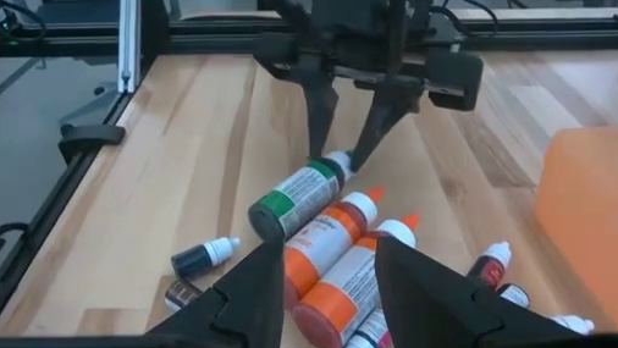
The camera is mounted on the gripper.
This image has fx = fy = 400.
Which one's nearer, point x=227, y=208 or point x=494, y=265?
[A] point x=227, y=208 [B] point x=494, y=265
[B] point x=494, y=265
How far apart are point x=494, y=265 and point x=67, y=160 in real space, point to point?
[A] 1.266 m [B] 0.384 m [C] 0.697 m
[B] 0.384 m
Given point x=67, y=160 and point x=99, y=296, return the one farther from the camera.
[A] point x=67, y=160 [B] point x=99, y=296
[A] point x=67, y=160
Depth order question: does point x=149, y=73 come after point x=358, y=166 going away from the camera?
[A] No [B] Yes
[B] Yes
